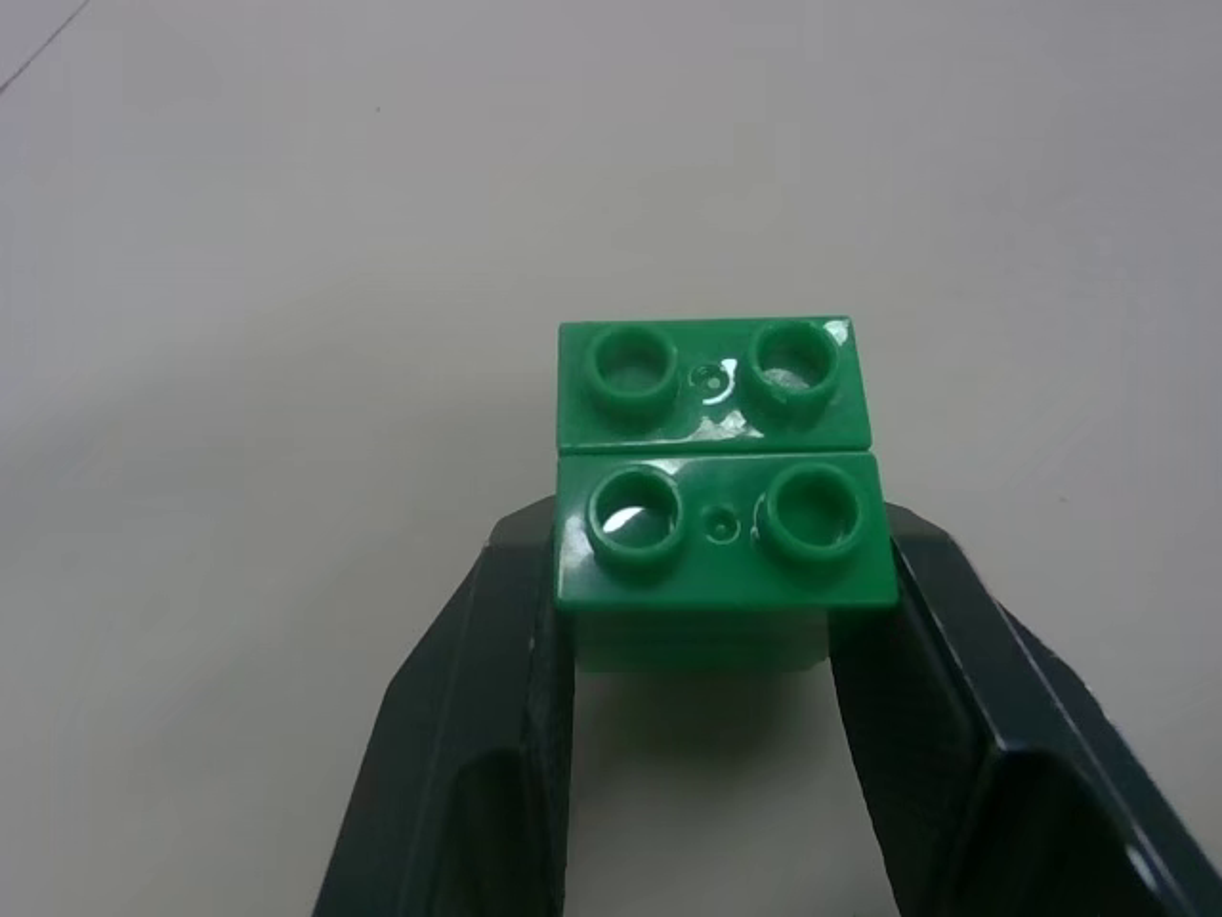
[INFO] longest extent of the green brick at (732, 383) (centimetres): 3.3
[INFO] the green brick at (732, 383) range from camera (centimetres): 8.3
